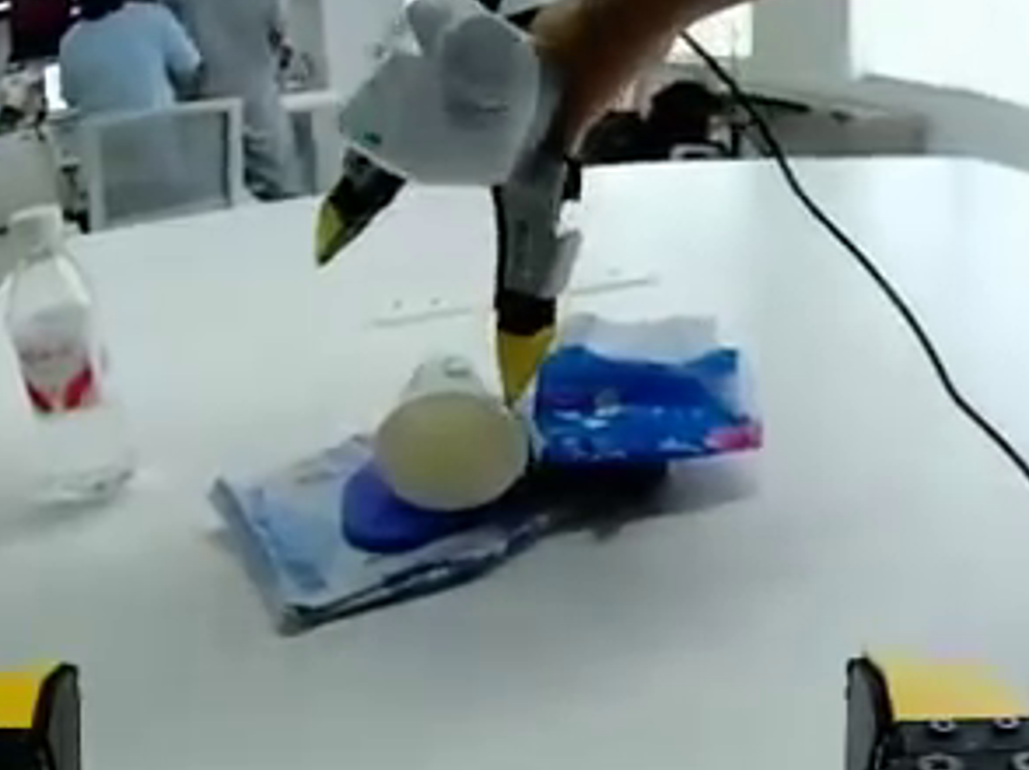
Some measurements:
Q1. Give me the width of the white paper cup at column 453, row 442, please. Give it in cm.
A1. 7.3

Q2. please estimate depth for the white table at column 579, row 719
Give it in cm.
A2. 26.7

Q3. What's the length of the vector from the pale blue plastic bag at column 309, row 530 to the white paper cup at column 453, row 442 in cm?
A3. 8.8

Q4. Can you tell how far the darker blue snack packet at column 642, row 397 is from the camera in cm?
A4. 41.4

